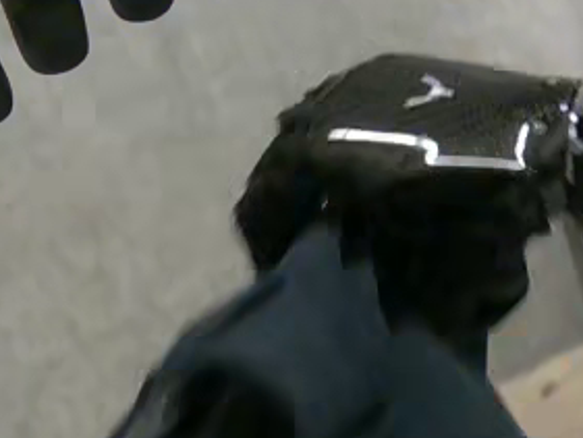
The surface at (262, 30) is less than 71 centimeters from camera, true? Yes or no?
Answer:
No
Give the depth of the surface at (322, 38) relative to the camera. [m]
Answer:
Depth: 1.244 meters.
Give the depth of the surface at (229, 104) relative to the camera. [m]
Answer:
The surface at (229, 104) sits about 1.032 meters away.
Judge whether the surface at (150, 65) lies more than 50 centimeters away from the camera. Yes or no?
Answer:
Yes
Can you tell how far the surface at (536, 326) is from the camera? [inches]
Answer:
Looks like 56.9 inches.
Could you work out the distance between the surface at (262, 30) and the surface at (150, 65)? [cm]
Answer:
About 23.6 centimeters, straight-line.
